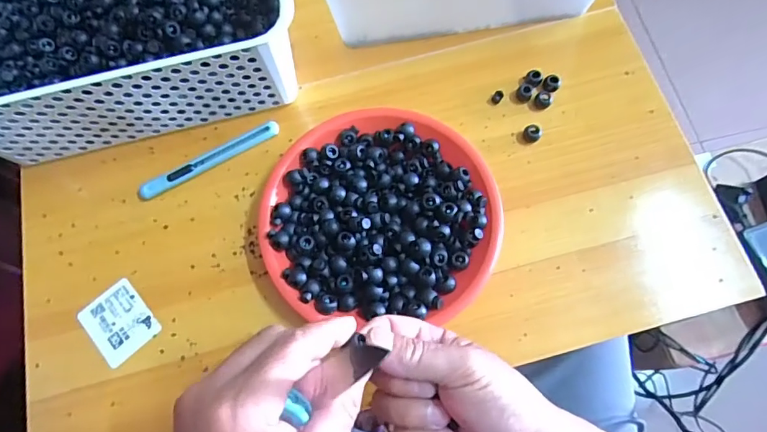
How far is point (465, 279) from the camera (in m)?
0.385
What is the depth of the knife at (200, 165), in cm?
43.9
